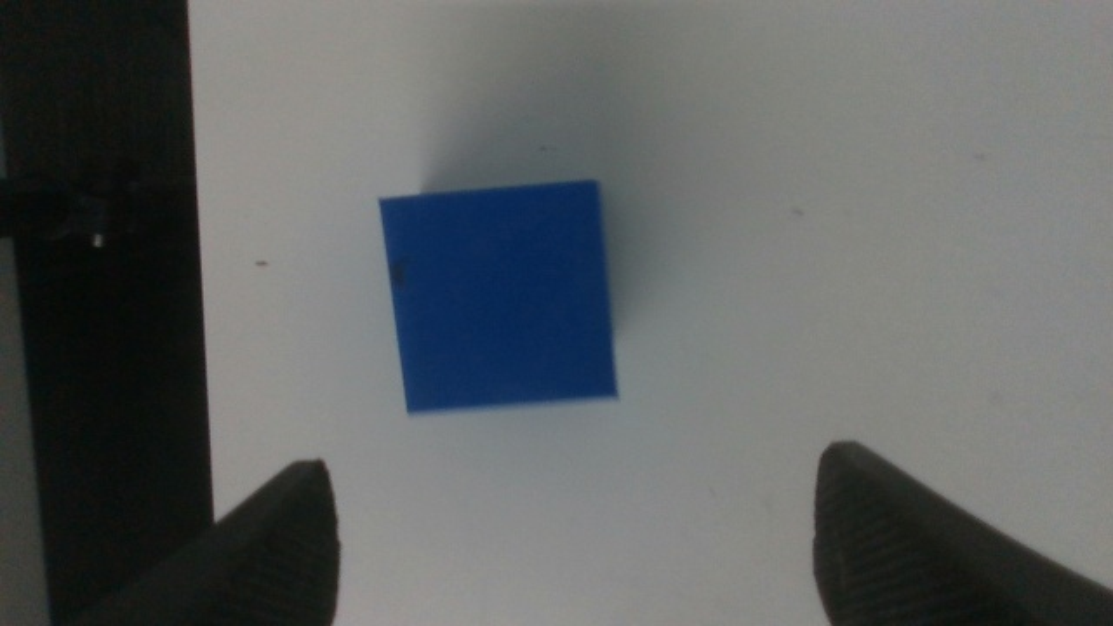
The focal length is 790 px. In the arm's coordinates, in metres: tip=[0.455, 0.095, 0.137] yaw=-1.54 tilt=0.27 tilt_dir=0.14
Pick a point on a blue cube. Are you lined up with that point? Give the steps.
Blue cube: pixel (501, 296)
Spot straight below the gripper: (588, 409)
Offset right in the image: about -0.018 m
Offset up in the image: about 0.027 m
Image right, in the arm's axes = (cos(yaw), sin(yaw)) = (cos(-1.54), sin(-1.54)) = (0.031, -1.000)
Image up, in the arm's axes = (-sin(yaw), cos(yaw)) = (1.000, 0.031)
Move = offset right * image right + offset up * image up = -0.018 * (0.031, -1.000) + 0.027 * (1.000, 0.031) = (0.026, 0.019) m
New position = tip + move = (0.455, 0.095) + (0.026, 0.019) = (0.481, 0.114) m
Distance to move = sqrt(0.026^2 + 0.019^2) = 0.032 m
Lined up (within 0.02 m)? 0.032 >= 0.02, so no
